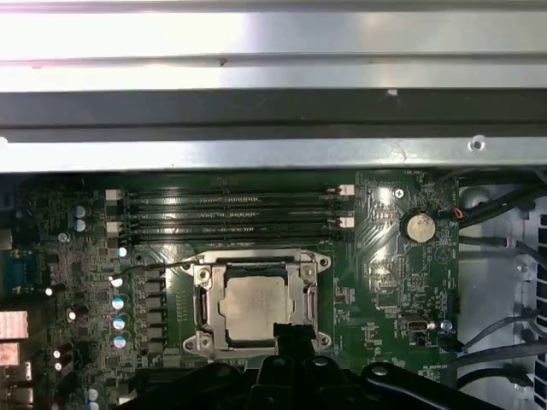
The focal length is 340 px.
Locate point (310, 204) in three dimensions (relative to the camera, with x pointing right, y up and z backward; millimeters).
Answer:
(26, 3, -233)

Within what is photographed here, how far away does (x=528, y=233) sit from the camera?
10.02 inches

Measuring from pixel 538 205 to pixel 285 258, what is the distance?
0.191 meters

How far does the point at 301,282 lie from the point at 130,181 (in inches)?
5.31

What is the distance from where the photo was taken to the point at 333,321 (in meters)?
0.239

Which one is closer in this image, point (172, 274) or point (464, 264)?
point (172, 274)

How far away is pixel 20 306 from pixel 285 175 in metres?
0.188

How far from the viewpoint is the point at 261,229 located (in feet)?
0.765

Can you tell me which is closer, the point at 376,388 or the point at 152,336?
the point at 376,388

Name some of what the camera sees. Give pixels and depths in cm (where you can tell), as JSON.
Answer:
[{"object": "socket", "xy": [201, 281], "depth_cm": 23.0}, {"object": "cpu", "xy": [254, 300], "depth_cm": 22.8}, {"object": "case wall", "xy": [273, 154]}]

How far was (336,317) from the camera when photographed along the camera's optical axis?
239mm

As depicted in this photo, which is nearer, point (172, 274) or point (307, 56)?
point (172, 274)

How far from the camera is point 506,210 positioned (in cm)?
24.6

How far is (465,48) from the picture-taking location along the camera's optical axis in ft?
0.846

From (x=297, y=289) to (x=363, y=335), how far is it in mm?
61

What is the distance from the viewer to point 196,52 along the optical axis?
0.254 meters

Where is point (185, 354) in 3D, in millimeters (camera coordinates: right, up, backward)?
(-62, -103, -236)

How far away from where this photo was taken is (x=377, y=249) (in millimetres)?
238
